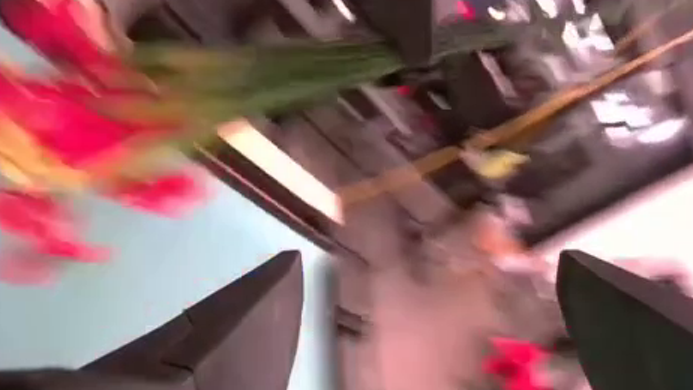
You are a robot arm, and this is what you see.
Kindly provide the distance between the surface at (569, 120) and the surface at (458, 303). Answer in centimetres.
I'd say 188.6 centimetres.
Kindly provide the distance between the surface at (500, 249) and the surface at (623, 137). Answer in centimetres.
I'd say 169.1 centimetres.
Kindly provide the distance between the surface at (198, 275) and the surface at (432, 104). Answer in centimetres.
I'd say 218.2 centimetres.
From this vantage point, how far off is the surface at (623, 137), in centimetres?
Somewhere near 413.5 centimetres.
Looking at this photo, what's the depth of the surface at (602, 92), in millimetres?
Close to 3885 millimetres.
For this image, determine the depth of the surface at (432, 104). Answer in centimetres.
Roughly 255.4 centimetres.
